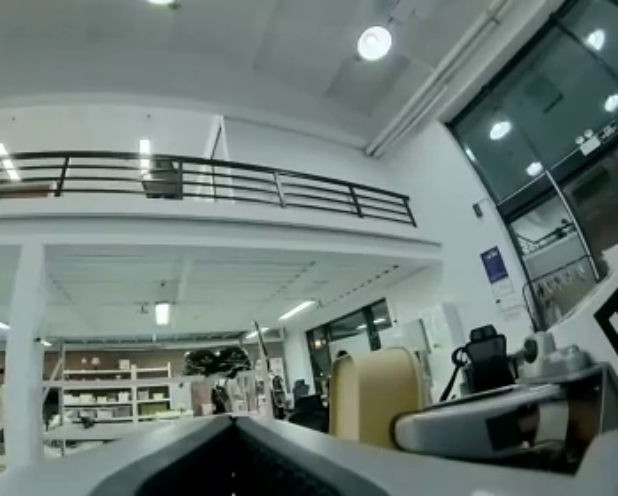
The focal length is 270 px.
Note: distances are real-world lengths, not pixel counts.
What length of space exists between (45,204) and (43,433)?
1885 millimetres

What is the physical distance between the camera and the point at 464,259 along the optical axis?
156.34 inches

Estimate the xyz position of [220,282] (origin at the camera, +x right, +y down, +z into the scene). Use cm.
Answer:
(-123.3, 47.5, 361.1)

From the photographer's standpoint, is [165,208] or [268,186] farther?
[268,186]

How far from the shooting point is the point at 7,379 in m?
0.92

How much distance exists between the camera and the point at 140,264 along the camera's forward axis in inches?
104.68

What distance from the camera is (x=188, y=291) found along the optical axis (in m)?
3.55

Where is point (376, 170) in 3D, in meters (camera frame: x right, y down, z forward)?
(1.225, -1.380, 4.984)

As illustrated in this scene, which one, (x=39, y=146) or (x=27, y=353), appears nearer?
(x=27, y=353)

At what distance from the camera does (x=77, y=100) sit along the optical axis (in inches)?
97.04

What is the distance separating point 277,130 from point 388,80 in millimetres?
2480

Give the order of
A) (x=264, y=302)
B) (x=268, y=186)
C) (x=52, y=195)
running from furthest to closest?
(x=264, y=302), (x=268, y=186), (x=52, y=195)

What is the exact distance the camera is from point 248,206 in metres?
2.60

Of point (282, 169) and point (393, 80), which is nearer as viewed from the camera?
point (282, 169)

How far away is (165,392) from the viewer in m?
4.94

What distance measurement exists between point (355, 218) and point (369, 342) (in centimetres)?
342.8

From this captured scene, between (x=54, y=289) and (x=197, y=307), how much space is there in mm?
2315

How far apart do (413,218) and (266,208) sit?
290.5cm

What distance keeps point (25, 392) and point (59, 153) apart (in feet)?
7.97

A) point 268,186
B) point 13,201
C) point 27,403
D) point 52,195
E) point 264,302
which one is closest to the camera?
point 27,403

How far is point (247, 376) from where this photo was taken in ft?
6.61

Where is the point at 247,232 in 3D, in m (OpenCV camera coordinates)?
(-0.582, -0.153, 2.534)

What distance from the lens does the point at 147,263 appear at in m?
2.69
